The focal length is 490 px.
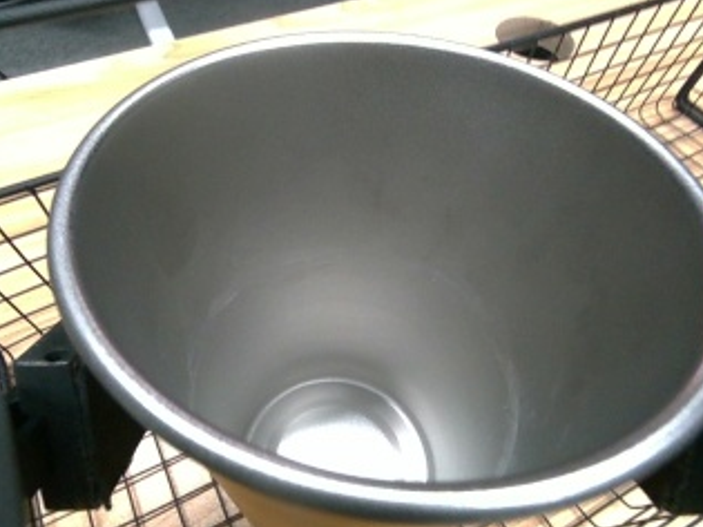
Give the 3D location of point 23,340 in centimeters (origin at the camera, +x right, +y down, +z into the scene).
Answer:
(-12.4, 2.9, 17.3)

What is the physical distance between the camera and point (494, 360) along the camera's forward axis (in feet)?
0.332

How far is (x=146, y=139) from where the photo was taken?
0.225 ft

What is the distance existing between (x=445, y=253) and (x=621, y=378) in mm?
48

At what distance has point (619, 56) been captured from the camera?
0.315 m

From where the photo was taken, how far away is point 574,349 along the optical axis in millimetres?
79

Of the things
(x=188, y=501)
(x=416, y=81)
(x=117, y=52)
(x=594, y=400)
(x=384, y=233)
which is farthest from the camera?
(x=117, y=52)

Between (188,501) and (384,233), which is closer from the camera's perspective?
(384,233)

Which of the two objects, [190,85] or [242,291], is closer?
[190,85]

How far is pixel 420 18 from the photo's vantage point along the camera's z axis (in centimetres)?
32.0

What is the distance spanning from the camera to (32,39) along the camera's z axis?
50.75 inches

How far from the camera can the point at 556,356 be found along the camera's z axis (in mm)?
83

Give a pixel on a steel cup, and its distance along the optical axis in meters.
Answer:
(396,273), 0.117 meters

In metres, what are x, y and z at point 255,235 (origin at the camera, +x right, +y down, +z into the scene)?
(-0.021, -0.006, 0.102)

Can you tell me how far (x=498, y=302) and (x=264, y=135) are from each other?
0.185 feet

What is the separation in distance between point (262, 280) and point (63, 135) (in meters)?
0.193

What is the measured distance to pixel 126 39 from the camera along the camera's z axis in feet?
4.337
